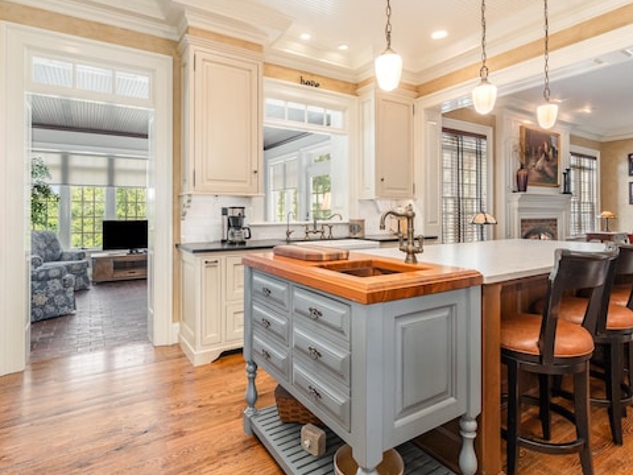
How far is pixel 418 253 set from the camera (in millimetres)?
2255

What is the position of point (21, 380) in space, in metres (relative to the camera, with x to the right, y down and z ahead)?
(-2.20, 1.07, 3.03)

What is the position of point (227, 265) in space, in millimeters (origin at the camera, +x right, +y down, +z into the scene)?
(-769, 242, 3420)

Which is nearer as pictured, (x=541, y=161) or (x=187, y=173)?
(x=187, y=173)

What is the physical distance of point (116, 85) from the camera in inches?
138

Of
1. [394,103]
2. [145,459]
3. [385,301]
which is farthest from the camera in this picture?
[394,103]

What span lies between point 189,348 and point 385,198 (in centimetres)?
289

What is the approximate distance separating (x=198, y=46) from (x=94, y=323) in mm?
3273

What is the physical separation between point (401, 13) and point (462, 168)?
3.05m

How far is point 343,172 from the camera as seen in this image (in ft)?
16.7

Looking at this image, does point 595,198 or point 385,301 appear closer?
point 385,301

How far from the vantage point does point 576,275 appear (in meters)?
1.61

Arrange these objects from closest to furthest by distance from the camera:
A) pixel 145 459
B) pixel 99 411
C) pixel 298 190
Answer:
1. pixel 145 459
2. pixel 99 411
3. pixel 298 190

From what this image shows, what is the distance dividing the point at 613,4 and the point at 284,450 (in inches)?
158

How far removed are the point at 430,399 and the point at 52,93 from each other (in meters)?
3.62

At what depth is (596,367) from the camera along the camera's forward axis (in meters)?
2.76

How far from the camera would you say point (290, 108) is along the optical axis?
4.66 m

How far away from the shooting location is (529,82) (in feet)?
12.2

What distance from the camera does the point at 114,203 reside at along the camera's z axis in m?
8.26

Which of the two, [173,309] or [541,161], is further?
[541,161]

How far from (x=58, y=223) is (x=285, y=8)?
21.8 feet

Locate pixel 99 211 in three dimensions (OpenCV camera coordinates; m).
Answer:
(-4.49, -0.55, 8.19)

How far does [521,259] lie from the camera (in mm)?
2096
